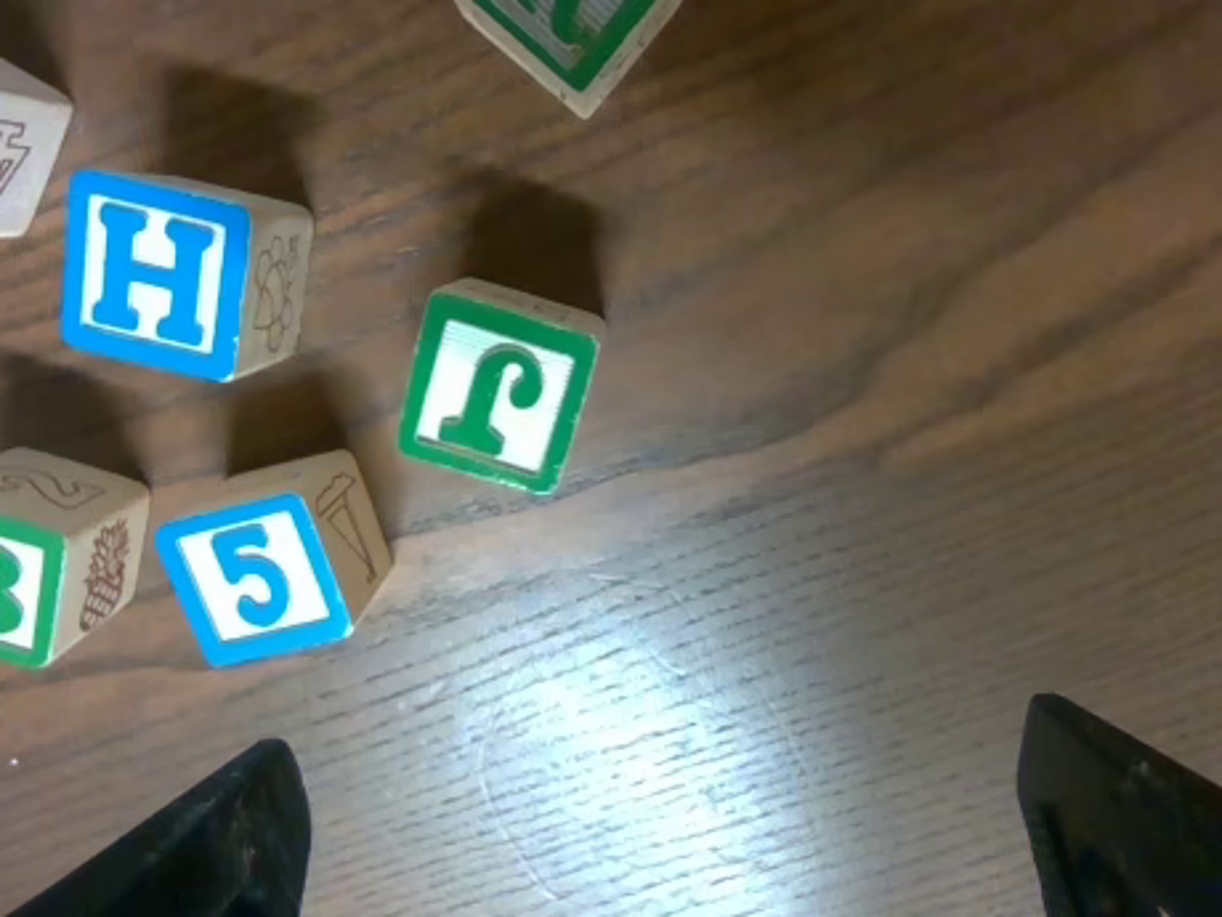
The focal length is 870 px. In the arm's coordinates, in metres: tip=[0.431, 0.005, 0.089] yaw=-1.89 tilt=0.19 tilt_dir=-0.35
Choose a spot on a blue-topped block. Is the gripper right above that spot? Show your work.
Blue-topped block: at (184, 256)
Going straight down, the gripper lands at: (634, 528)
Gap right in the image: about -0.075 m
Gap up in the image: about 0.057 m
Image right, in the arm's axes = (cos(yaw), sin(yaw)) = (cos(-1.89), sin(-1.89)) = (-0.314, -0.949)
Image up, in the arm's axes = (-sin(yaw), cos(yaw)) = (0.949, -0.314)
Move = gap right * image right + gap up * image up = -0.075 * (-0.314, -0.949) + 0.057 * (0.949, -0.314) = (0.078, 0.053) m
Target = tip + move = (0.431, 0.005) + (0.078, 0.053) = (0.509, 0.058) m
Length of the move = sqrt(0.078^2 + 0.053^2) = 0.094 m
Lined up (within 0.02 m)? 0.094 >= 0.02, so no
